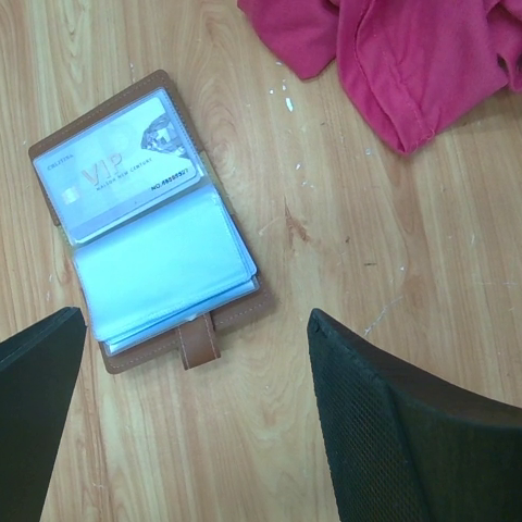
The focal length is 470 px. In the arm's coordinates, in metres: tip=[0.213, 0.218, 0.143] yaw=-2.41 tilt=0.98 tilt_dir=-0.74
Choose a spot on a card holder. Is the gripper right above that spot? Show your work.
Card holder: pixel (185, 323)
Spot straight below the gripper: (227, 314)
Offset right in the image ≈ -0.023 m
Offset up in the image ≈ -0.006 m
Image right, in the arm's axes = (cos(yaw), sin(yaw)) = (cos(-2.41), sin(-2.41)) = (-0.744, -0.668)
Image up, in the arm's axes = (-sin(yaw), cos(yaw)) = (0.668, -0.744)
Move = offset right * image right + offset up * image up = -0.023 * (-0.744, -0.668) + (-0.006) * (0.668, -0.744) = (0.013, 0.020) m
New position = tip + move = (0.213, 0.218) + (0.013, 0.020) = (0.226, 0.238) m
Distance to move = sqrt(0.013^2 + 0.020^2) = 0.024 m
Lined up (within 0.02 m)? 0.024 >= 0.02, so no
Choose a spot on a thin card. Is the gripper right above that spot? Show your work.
Thin card: pixel (127, 163)
Spot straight below the gripper: (227, 314)
Offset right in the image ≈ -0.060 m
Offset up in the image ≈ 0.089 m
Image right, in the arm's axes = (cos(yaw), sin(yaw)) = (cos(-2.41), sin(-2.41)) = (-0.744, -0.668)
Image up, in the arm's axes = (-sin(yaw), cos(yaw)) = (0.668, -0.744)
Move = offset right * image right + offset up * image up = -0.060 * (-0.744, -0.668) + 0.089 * (0.668, -0.744) = (0.104, -0.026) m
New position = tip + move = (0.213, 0.218) + (0.104, -0.026) = (0.317, 0.192) m
Distance to move = sqrt(0.104^2 + (-0.026)^2) = 0.107 m
Lined up (within 0.02 m)? 0.107 >= 0.02, so no
